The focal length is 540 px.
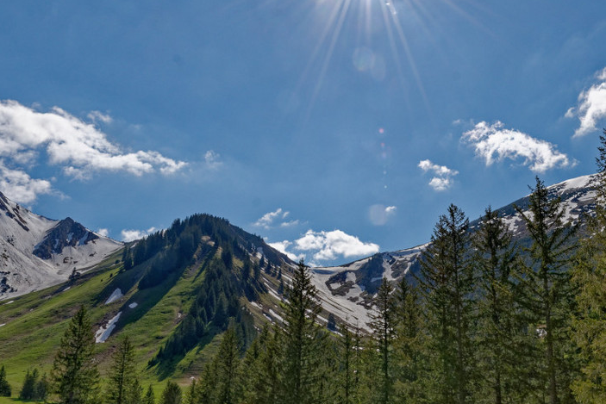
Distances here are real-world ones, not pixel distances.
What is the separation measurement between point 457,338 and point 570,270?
701 cm

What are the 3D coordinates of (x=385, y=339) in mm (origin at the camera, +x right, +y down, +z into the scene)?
(6703, 10865, 40780)

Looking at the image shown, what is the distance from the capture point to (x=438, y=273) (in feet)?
95.5

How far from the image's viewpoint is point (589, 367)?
16.3 m

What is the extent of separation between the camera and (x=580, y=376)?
21.5m

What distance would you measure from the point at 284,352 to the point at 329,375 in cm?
454

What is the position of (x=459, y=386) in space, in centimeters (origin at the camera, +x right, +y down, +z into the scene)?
(758, 891, 2440)

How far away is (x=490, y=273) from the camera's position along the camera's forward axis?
25052 mm

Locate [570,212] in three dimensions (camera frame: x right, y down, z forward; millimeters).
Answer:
(13964, 605, 26192)

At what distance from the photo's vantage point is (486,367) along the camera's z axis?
25.3m

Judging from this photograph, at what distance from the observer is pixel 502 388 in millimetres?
24208

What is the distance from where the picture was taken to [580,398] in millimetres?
15822

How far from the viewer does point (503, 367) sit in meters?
23.3

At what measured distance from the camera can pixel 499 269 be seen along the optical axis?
25.1 meters
